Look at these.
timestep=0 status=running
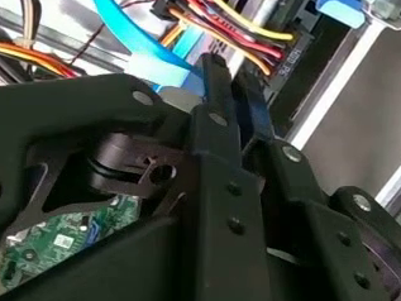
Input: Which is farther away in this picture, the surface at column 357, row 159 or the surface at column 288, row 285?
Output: The surface at column 357, row 159 lies farther out.
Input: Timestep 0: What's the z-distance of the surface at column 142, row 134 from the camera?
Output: It's 11.1 cm away.
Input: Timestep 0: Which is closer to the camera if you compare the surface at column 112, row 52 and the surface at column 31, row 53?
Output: The surface at column 31, row 53, it seems.
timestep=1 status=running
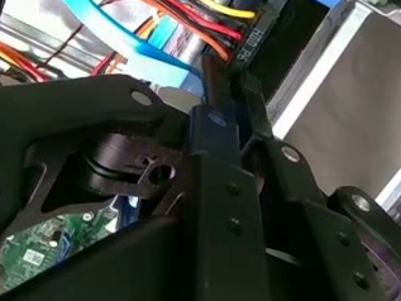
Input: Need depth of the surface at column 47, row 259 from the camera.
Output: That's 36.5 cm.
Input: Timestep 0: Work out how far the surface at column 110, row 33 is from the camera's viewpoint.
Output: Its depth is about 33.1 cm.
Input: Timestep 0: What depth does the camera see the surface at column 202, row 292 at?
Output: Around 6.9 cm.
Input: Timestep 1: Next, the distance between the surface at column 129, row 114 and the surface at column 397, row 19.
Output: Straight line: 10.4 cm.
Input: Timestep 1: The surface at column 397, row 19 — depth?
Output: Approximately 16.2 cm.
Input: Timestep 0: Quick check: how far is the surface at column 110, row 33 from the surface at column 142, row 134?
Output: About 23.7 cm, straight-line.
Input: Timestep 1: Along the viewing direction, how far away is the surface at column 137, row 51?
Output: Roughly 16.0 cm.
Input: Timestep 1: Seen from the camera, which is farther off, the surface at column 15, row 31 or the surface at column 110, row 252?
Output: The surface at column 15, row 31 is deeper.
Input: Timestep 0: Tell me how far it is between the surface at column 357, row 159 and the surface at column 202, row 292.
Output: It comes to 21.5 cm.
